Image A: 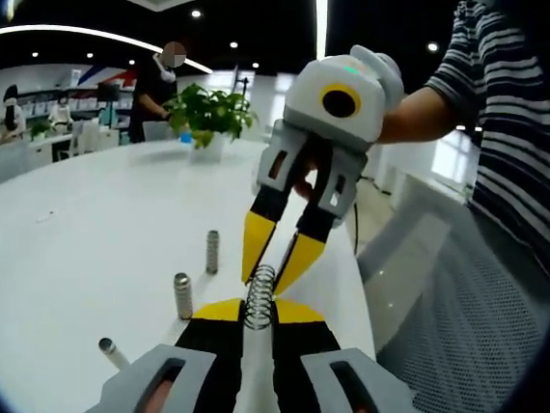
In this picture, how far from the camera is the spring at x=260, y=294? around 11.9cm
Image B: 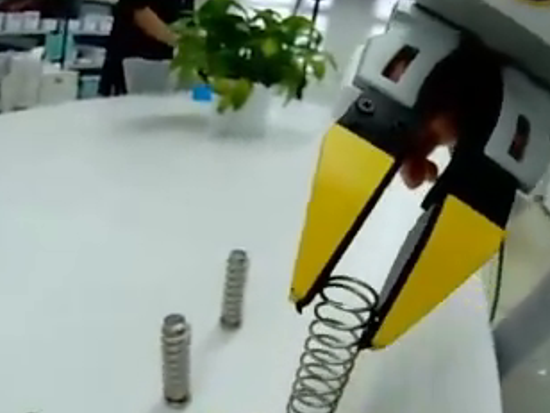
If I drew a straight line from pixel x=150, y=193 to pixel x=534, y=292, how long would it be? around 44.1cm
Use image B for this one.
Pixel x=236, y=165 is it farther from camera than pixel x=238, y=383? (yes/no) yes
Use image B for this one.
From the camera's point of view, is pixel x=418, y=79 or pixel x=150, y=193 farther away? pixel x=150, y=193
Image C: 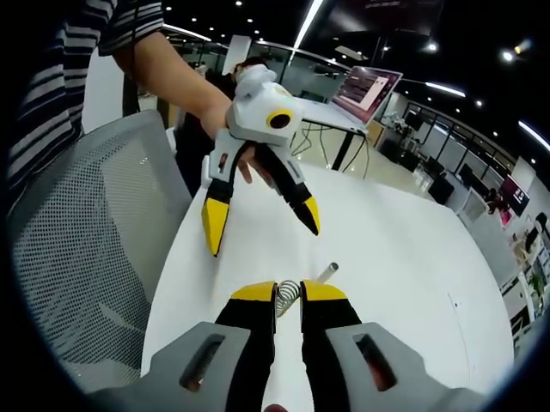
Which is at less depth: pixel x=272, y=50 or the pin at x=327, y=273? the pin at x=327, y=273
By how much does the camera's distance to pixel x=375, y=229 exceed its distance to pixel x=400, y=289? around 12.5cm
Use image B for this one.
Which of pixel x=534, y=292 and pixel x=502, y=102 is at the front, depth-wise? pixel x=502, y=102
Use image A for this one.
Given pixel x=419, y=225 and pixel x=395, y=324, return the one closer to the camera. pixel x=395, y=324
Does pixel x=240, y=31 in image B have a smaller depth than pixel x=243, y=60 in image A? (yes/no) yes
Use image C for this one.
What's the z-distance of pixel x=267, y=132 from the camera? around 19.3cm
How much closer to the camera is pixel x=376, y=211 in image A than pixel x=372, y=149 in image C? 148.7cm
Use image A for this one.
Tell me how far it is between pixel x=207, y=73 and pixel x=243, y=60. around 97.4cm
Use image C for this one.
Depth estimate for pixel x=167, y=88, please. around 17.7cm
